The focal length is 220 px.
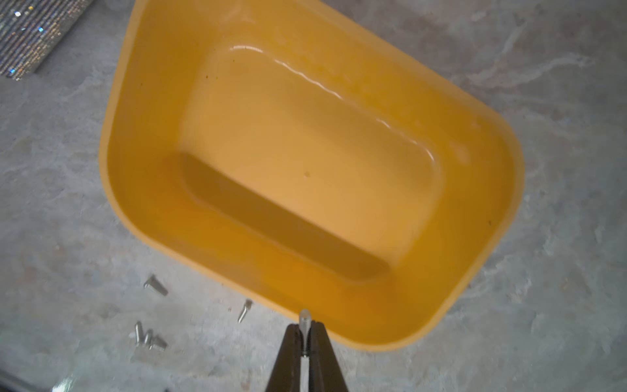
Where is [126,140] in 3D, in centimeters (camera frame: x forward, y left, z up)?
(15.1, 12.1, 4.3)

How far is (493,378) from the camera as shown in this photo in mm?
237

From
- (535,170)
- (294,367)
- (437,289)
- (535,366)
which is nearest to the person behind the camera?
(294,367)

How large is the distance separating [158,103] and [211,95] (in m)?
0.043

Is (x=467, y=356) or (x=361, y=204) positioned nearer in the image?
(x=361, y=204)

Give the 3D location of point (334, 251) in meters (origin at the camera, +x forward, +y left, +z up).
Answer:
(0.212, -0.030, -0.040)

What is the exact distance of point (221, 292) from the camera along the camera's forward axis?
233 mm

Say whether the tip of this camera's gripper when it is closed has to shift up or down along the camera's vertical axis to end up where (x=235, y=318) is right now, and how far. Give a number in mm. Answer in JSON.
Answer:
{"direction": "down", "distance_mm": 62}

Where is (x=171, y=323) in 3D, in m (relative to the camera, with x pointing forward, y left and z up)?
(0.244, 0.146, -0.119)

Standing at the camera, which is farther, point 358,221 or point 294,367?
point 358,221

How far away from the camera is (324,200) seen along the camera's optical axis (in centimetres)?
20.3

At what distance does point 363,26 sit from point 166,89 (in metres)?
0.159

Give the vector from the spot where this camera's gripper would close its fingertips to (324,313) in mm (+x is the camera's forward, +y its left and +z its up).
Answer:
(74, -15, -25)

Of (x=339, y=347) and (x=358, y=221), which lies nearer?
(x=358, y=221)

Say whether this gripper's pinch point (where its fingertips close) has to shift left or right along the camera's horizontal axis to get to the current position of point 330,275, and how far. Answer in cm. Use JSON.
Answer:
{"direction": "right", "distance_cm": 2.5}

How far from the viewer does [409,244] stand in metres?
0.203

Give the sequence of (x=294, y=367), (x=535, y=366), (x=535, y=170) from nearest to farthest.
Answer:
1. (x=294, y=367)
2. (x=535, y=170)
3. (x=535, y=366)

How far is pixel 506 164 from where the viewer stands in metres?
0.132

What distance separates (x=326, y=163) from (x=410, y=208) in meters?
0.086

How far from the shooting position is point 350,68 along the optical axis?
6.37 inches

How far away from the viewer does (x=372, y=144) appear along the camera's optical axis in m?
0.190

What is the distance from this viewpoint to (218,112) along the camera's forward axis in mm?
192

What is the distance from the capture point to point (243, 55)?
0.590 feet

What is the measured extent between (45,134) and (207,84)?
0.547 feet

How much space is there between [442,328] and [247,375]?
21.9cm

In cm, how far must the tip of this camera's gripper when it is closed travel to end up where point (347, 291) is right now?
11.6

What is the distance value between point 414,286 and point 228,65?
228 mm
